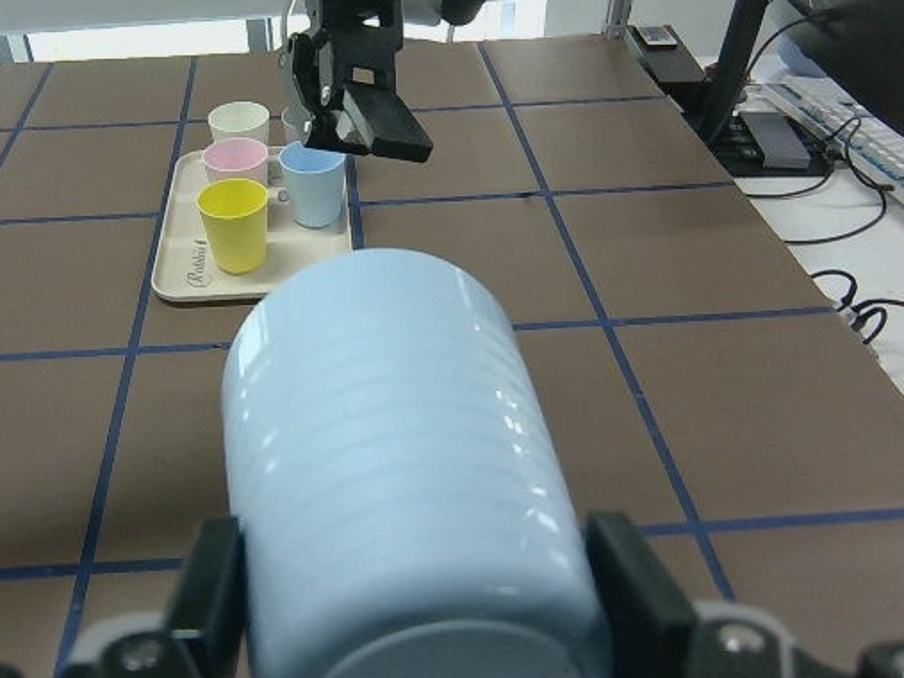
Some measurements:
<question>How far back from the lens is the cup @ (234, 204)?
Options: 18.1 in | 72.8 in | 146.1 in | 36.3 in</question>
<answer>36.3 in</answer>
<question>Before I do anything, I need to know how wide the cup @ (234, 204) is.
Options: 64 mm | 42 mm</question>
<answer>64 mm</answer>
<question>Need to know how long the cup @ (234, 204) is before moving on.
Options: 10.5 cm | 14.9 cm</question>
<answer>10.5 cm</answer>
